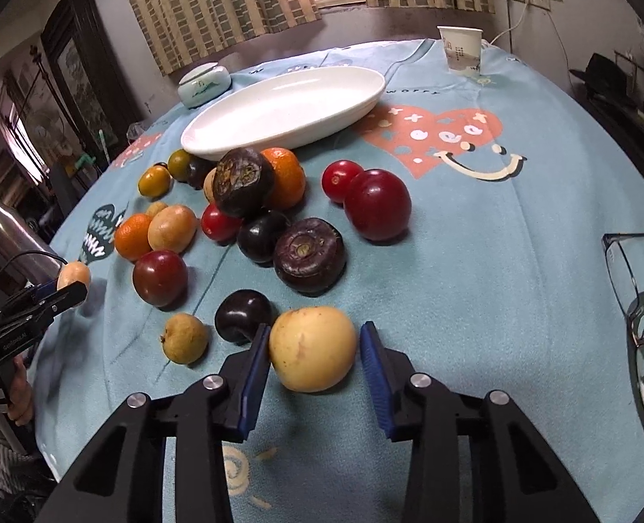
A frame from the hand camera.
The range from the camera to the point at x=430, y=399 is 0.07 m.
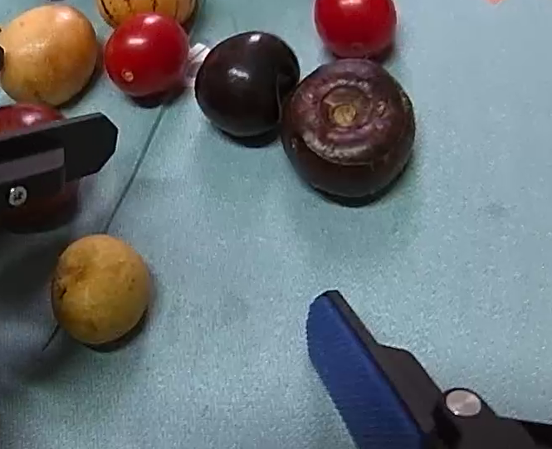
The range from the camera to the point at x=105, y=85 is 0.19 m.
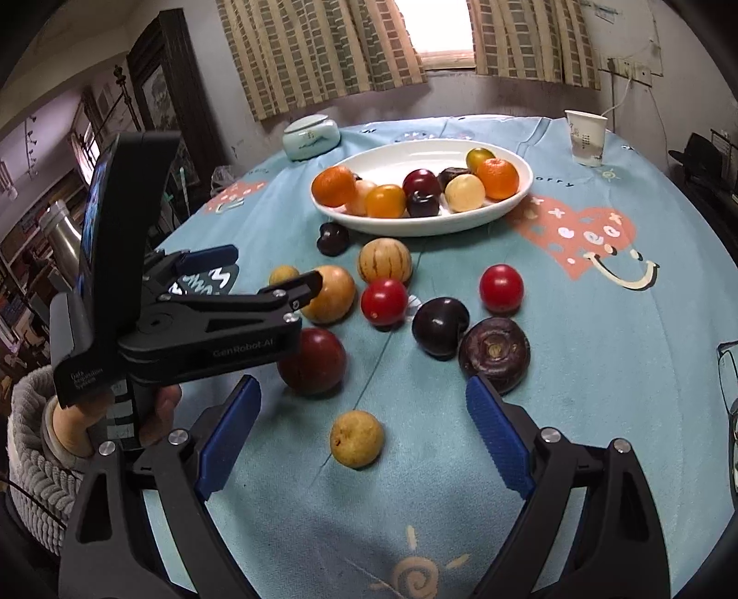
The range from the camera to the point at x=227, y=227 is 0.39 m.
